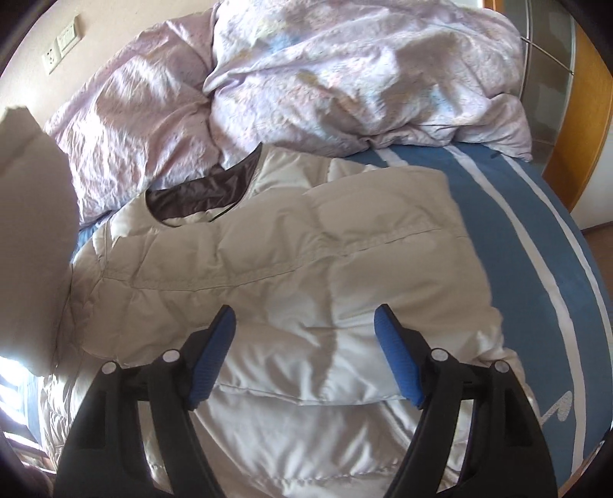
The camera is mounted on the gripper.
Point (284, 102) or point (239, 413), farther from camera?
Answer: point (284, 102)
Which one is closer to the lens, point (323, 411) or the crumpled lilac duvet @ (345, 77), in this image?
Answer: point (323, 411)
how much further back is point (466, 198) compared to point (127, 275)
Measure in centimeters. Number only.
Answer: 9.0
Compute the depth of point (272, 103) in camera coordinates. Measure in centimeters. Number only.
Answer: 26.6
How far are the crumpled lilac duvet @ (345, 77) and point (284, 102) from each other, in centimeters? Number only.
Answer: 8.8
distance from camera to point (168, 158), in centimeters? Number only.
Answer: 29.2
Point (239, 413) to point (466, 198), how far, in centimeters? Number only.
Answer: 33.6
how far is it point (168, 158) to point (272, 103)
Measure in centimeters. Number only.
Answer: 17.4
